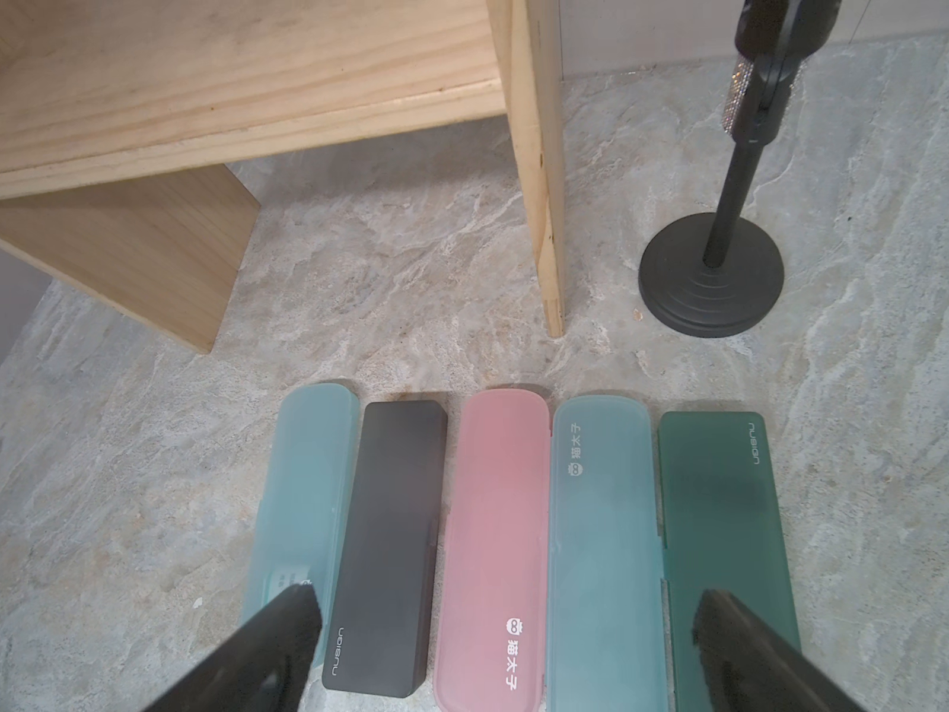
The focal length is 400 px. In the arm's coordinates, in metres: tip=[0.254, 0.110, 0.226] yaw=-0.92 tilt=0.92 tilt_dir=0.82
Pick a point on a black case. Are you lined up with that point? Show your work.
Black case: pixel (385, 582)
Going straight down, the gripper lands at: (571, 587)
Offset right in the image ≈ -0.138 m
Offset up in the image ≈ 0.002 m
Image right, in the arm's axes = (cos(yaw), sin(yaw)) = (cos(-0.92), sin(-0.92)) = (0.606, -0.796)
Image up, in the arm's axes = (-sin(yaw), cos(yaw)) = (0.796, 0.606)
Move = offset right * image right + offset up * image up = -0.138 * (0.606, -0.796) + 0.002 * (0.796, 0.606) = (-0.082, 0.111) m
Target = tip + move = (0.254, 0.110) + (-0.082, 0.111) = (0.172, 0.221) m
Distance to move = sqrt((-0.082)^2 + 0.111^2) = 0.138 m
Lined up (within 0.02 m)? 0.138 >= 0.02, so no
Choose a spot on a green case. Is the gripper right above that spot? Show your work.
Green case: pixel (725, 550)
Going straight down, the gripper lands at: (571, 587)
Offset right in the image ≈ 0.101 m
Offset up in the image ≈ 0.021 m
Image right, in the arm's axes = (cos(yaw), sin(yaw)) = (cos(-0.92), sin(-0.92)) = (0.606, -0.796)
Image up, in the arm's axes = (-sin(yaw), cos(yaw)) = (0.796, 0.606)
Move = offset right * image right + offset up * image up = 0.101 * (0.606, -0.796) + 0.021 * (0.796, 0.606) = (0.078, -0.068) m
Target = tip + move = (0.254, 0.110) + (0.078, -0.068) = (0.332, 0.042) m
Distance to move = sqrt(0.078^2 + (-0.068)^2) = 0.103 m
Lined up (within 0.02 m)? 0.103 >= 0.02, so no
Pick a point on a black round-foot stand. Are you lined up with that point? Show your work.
Black round-foot stand: pixel (709, 302)
Going straight down, the gripper lands at: (571, 587)
Offset right in the image ≈ 0.125 m
Offset up in the image ≈ 0.196 m
Image right, in the arm's axes = (cos(yaw), sin(yaw)) = (cos(-0.92), sin(-0.92)) = (0.606, -0.796)
Image up, in the arm's axes = (-sin(yaw), cos(yaw)) = (0.796, 0.606)
Move = offset right * image right + offset up * image up = 0.125 * (0.606, -0.796) + 0.196 * (0.796, 0.606) = (0.232, 0.019) m
Target = tip + move = (0.254, 0.110) + (0.232, 0.019) = (0.486, 0.129) m
Distance to move = sqrt(0.232^2 + 0.019^2) = 0.233 m
Lined up (within 0.02 m)? 0.233 >= 0.02, so no
